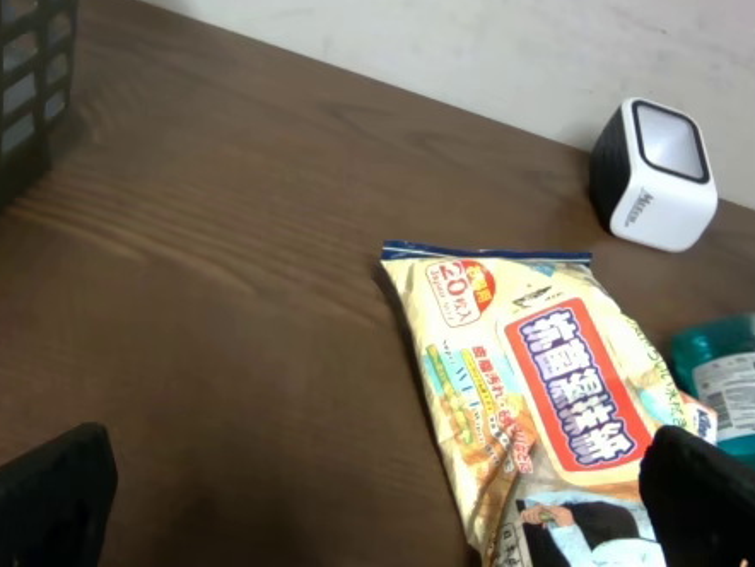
If a robot misplaced the snack packet at (550, 393) onto the teal mouthwash bottle at (740, 352)'s location, which direction in the image fixes it, right or left?
[1] left
[2] right
1
If the snack packet at (550, 393) were exchanged with the teal mouthwash bottle at (740, 352), would the snack packet at (550, 393) have to travel leftward in the camera's view?
[1] no
[2] yes
1
